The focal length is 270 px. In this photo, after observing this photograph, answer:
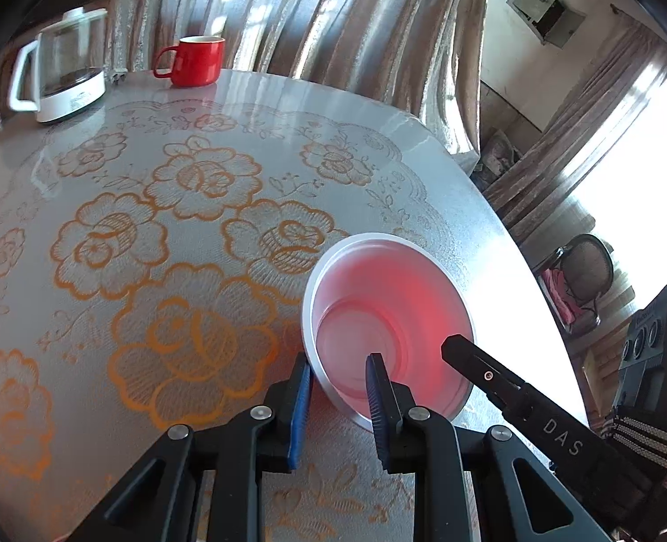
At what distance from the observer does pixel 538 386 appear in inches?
9.38

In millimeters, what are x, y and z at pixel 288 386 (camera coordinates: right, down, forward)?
(-16, 41, 90)

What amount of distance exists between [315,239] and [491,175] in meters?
2.37

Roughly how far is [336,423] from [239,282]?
0.11m

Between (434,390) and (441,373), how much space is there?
0.040 feet

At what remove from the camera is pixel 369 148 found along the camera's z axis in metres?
0.38

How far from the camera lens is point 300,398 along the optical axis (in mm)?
84

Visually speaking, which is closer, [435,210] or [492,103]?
[435,210]

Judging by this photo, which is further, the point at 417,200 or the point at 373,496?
the point at 417,200

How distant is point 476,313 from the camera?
0.26 m

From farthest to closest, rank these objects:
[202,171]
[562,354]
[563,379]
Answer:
[562,354] > [563,379] > [202,171]

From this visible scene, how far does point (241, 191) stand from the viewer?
23.3cm

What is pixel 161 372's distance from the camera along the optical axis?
129 millimetres

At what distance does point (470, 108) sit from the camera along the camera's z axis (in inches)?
53.97

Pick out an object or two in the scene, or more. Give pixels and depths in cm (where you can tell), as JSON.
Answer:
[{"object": "chair", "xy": [581, 281]}, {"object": "red mug", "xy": [195, 60]}, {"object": "glass kettle", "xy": [64, 67]}, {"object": "pink bowl", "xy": [385, 316], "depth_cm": 18.7}, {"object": "round table", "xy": [117, 334], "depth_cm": 12.8}]

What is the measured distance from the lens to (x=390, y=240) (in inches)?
6.57

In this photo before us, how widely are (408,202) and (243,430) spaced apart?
12.42 inches

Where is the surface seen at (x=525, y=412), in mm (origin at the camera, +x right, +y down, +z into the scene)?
(75, 54, 77)
